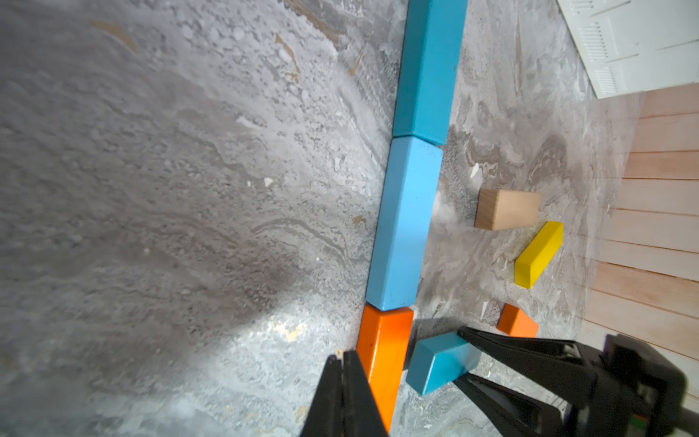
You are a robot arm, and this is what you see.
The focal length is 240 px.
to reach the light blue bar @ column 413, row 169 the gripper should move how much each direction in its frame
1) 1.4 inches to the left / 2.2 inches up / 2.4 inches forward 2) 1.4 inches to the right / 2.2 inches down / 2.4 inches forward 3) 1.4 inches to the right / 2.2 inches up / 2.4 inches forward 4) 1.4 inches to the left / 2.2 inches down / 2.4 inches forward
3
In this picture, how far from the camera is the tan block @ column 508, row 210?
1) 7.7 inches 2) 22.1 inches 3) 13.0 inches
1
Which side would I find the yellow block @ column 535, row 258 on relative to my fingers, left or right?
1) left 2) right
2
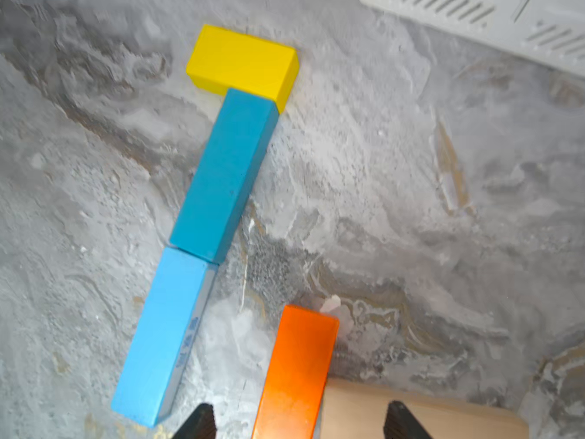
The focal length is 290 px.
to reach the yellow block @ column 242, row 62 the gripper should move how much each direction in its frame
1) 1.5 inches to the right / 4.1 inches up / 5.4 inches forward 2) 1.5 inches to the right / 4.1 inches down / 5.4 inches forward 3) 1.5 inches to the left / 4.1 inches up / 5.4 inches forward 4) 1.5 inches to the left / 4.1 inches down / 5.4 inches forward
3
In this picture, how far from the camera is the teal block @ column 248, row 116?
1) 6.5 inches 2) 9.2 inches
1
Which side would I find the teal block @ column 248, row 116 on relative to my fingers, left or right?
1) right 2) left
2
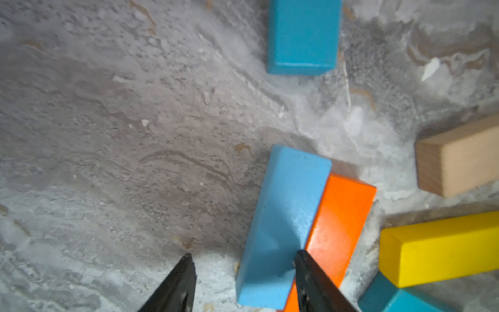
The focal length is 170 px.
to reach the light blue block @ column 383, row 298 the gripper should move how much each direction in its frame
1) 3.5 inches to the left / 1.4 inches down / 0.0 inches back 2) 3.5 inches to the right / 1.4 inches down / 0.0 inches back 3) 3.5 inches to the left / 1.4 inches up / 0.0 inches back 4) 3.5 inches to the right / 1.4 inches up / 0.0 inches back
2
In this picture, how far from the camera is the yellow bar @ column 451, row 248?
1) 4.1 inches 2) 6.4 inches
1
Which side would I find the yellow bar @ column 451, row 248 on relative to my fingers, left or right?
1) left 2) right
2
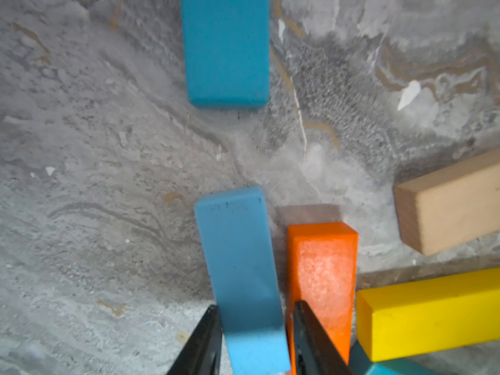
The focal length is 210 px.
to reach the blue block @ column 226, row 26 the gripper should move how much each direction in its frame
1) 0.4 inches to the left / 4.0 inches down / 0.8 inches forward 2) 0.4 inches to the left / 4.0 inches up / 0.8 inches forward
2
